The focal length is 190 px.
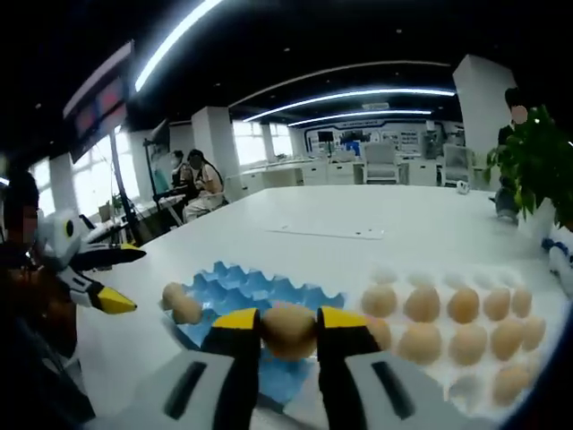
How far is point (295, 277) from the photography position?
0.301 m

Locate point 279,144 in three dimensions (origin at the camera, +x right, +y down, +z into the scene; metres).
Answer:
(-0.299, -2.522, 5.795)

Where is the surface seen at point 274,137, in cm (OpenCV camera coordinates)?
(-47.1, -273.0, 566.1)

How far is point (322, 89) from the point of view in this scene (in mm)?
3729

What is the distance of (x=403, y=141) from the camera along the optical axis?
5121mm

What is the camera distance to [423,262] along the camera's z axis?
0.852 ft

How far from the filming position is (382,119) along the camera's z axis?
5.149 m

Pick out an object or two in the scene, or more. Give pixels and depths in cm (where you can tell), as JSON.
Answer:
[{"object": "white tray", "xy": [466, 387]}, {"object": "blue egg tray", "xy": [260, 291]}, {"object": "brown egg", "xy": [288, 330], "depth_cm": 9.8}]

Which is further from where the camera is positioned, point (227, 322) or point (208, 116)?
point (208, 116)

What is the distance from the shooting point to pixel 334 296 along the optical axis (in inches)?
8.36

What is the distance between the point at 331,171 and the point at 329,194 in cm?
183.1

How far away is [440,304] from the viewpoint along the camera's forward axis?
13.1 cm

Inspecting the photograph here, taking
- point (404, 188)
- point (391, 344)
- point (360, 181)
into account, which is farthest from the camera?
point (360, 181)

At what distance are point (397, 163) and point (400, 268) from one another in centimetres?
228.8

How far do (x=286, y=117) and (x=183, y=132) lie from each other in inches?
132.44

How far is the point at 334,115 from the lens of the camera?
5.417 m

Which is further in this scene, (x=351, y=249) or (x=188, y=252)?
(x=188, y=252)

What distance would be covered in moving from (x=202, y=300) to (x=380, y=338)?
223mm
